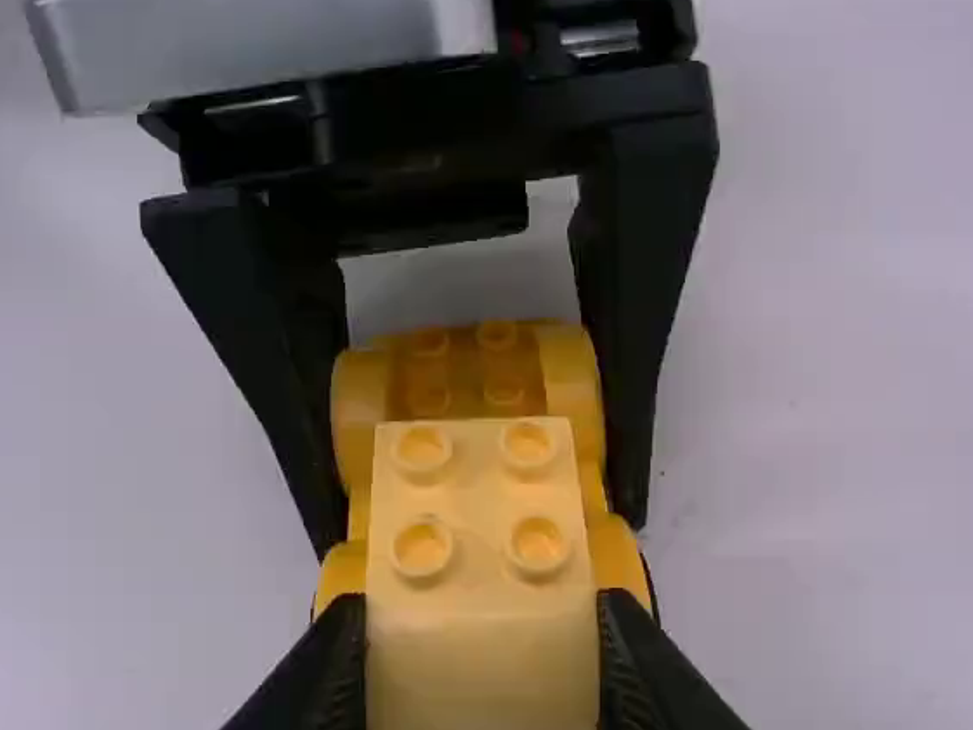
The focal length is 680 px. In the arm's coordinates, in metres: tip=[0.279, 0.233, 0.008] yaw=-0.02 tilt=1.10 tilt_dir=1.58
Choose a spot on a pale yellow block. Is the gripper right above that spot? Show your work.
Pale yellow block: at (481, 580)
Where the gripper would land: (491, 630)
Offset right in the image ≈ -0.001 m
Offset up in the image ≈ 0.006 m
Image right, in the arm's axes = (cos(yaw), sin(yaw)) = (cos(-0.02), sin(-0.02)) = (1.000, -0.020)
Image up, in the arm's axes = (-sin(yaw), cos(yaw)) = (0.020, 1.000)
Move = offset right × image right + offset up × image up = -0.001 × (1.000, -0.020) + 0.006 × (0.020, 1.000) = (-0.001, 0.006) m
New position = tip + move = (0.279, 0.233) + (-0.001, 0.006) = (0.278, 0.239) m
Length of the move = √((-0.001)² + 0.006²) = 0.006 m
Lined up (within 0.02 m)? 0.006 < 0.02, so yes
